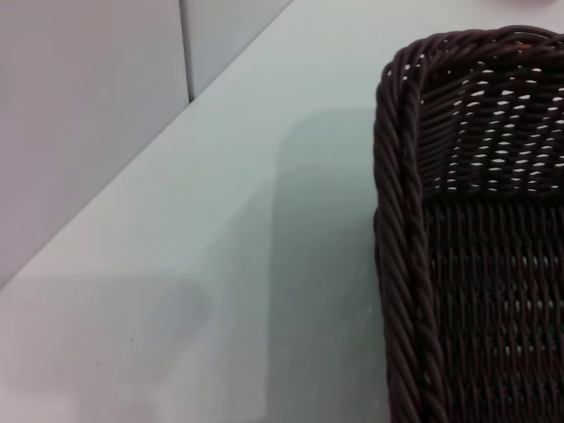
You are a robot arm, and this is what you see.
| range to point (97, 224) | 31.5 centimetres |
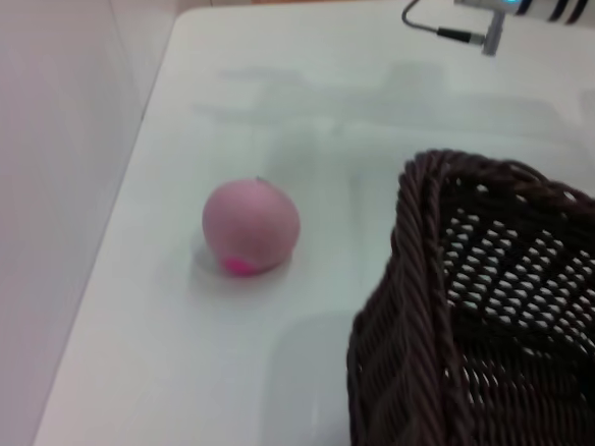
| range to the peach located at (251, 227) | 45.6 centimetres |
